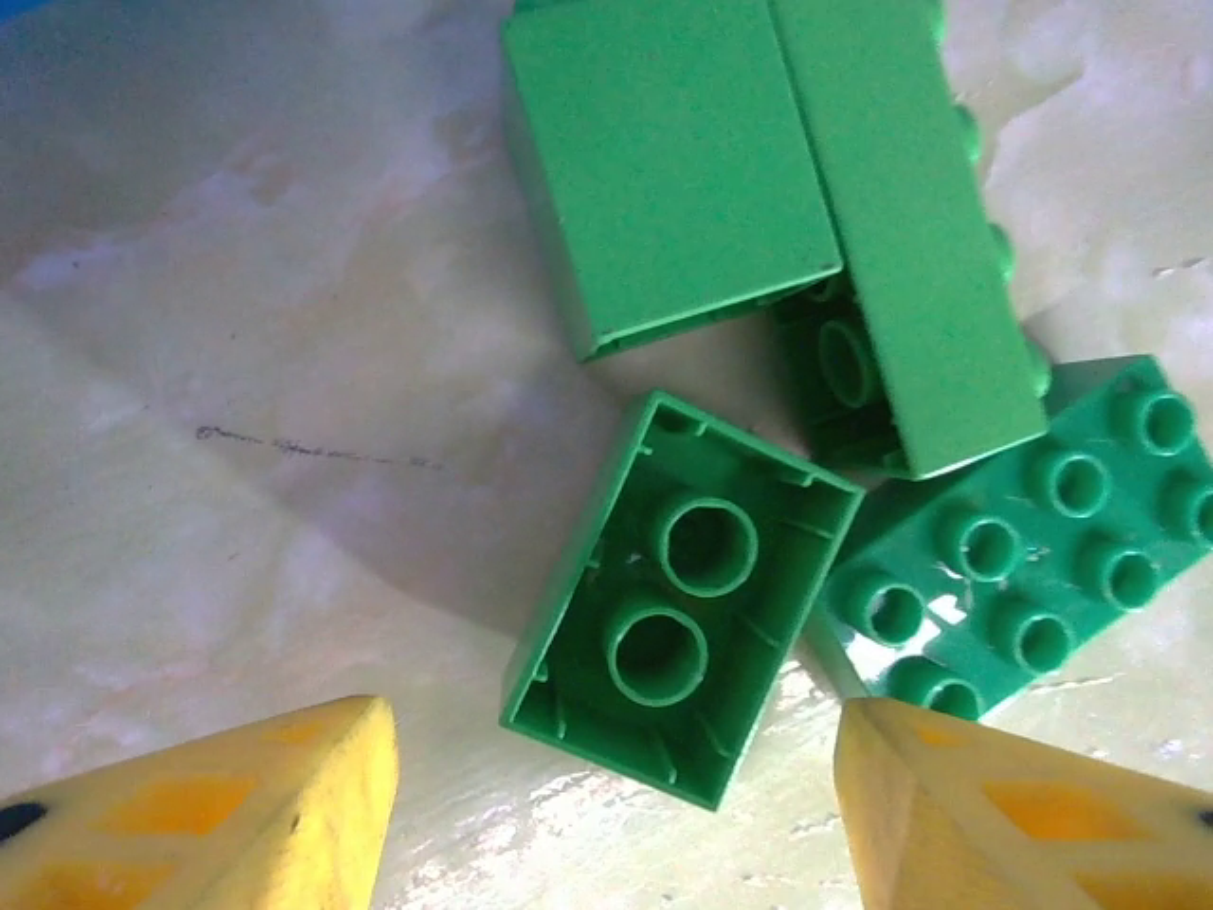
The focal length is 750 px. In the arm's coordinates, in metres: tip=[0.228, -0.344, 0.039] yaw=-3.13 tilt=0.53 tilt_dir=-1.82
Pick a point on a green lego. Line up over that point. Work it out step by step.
Green lego: pixel (688, 579)
Spot straight below the gripper: (610, 677)
Error right in the image ≈ 0.010 m
Error up in the image ≈ 0.013 m
Image right, in the arm's axes = (cos(yaw), sin(yaw)) = (cos(-3.13), sin(-3.13)) = (-1.000, -0.012)
Image up, in the arm's axes = (-sin(yaw), cos(yaw)) = (0.012, -1.000)
Move = error right × image right + error up × image up = 0.010 × (-1.000, -0.012) + 0.013 × (0.012, -1.000) = (-0.010, -0.013) m
Goal = tip + move = (0.228, -0.344) + (-0.010, -0.013) = (0.218, -0.357) m
Distance to move = √((-0.010)² + (-0.013)²) = 0.016 m
Lined up before the move (within 0.02 m)? 0.016 < 0.02, so yes
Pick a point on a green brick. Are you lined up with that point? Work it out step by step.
Green brick: pixel (654, 131)
Spot straight below the gripper: (610, 677)
Error right in the image ≈ 0.003 m
Error up in the image ≈ 0.067 m
Image right, in the arm's axes = (cos(yaw), sin(yaw)) = (cos(-3.13), sin(-3.13)) = (-1.000, -0.012)
Image up, in the arm's axes = (-sin(yaw), cos(yaw)) = (0.012, -1.000)
Move = error right × image right + error up × image up = 0.003 × (-1.000, -0.012) + 0.067 × (0.012, -1.000) = (-0.002, -0.067) m
Goal = tip + move = (0.228, -0.344) + (-0.002, -0.067) = (0.226, -0.411) m
Distance to move = √((-0.002)² + (-0.067)²) = 0.067 m
Lined up (within 0.02 m)? 0.067 ≥ 0.02, so no
